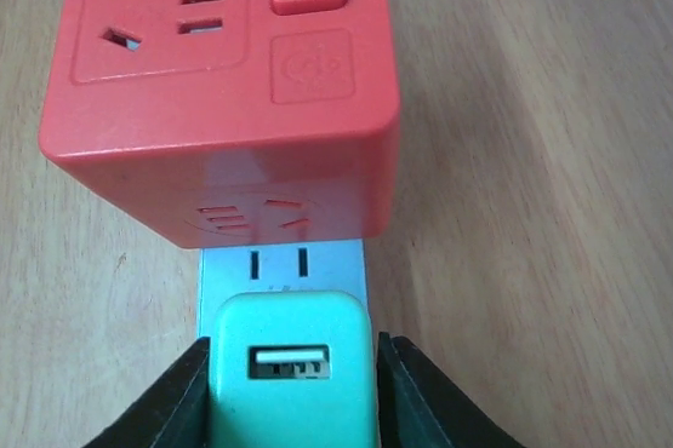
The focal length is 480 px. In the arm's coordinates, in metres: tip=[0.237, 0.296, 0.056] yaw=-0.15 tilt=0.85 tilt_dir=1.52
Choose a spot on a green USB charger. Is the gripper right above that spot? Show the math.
Green USB charger: pixel (291, 361)
Where the gripper would land: (302, 362)
Gap right in the picture ≈ 0.000 m
Gap up in the picture ≈ -0.001 m
Picture right, in the arm's axes = (cos(yaw), sin(yaw)) = (cos(-0.15), sin(-0.15)) = (0.989, -0.149)
Picture up, in the arm's axes = (-sin(yaw), cos(yaw)) = (0.149, 0.989)
Move = gap right × picture right + gap up × picture up = 0.000 × (0.989, -0.149) + (-0.001) × (0.149, 0.989) = (0.000, -0.001) m
Goal = tip + move = (0.237, 0.296) + (0.000, -0.001) = (0.237, 0.295) m
Length of the move = √(0.000² + (-0.001)²) = 0.001 m
Lined up (within 0.02 m)? 0.001 < 0.02, so yes
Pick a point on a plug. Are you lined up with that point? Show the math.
Plug: pixel (304, 266)
Where the gripper would land: (302, 362)
Gap right in the picture ≈ -0.002 m
Gap up in the picture ≈ 0.025 m
Picture right, in the arm's axes = (cos(yaw), sin(yaw)) = (cos(-0.15), sin(-0.15)) = (0.989, -0.149)
Picture up, in the arm's axes = (-sin(yaw), cos(yaw)) = (0.149, 0.989)
Move = gap right × picture right + gap up × picture up = -0.002 × (0.989, -0.149) + 0.025 × (0.149, 0.989) = (0.002, 0.025) m
Goal = tip + move = (0.237, 0.296) + (0.002, 0.025) = (0.239, 0.321) m
Length of the move = √(0.002² + 0.025²) = 0.025 m
Lined up (within 0.02 m)? 0.025 ≥ 0.02, so no
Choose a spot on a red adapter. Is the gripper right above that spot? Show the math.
Red adapter: pixel (223, 103)
Where the gripper would land: (302, 362)
Gap right in the picture ≈ -0.008 m
Gap up in the picture ≈ 0.036 m
Picture right, in the arm's axes = (cos(yaw), sin(yaw)) = (cos(-0.15), sin(-0.15)) = (0.989, -0.149)
Picture up, in the arm's axes = (-sin(yaw), cos(yaw)) = (0.149, 0.989)
Move = gap right × picture right + gap up × picture up = -0.008 × (0.989, -0.149) + 0.036 × (0.149, 0.989) = (-0.003, 0.037) m
Goal = tip + move = (0.237, 0.296) + (-0.003, 0.037) = (0.234, 0.333) m
Length of the move = √((-0.003)² + 0.037²) = 0.037 m
Lined up (within 0.02 m)? 0.037 ≥ 0.02, so no
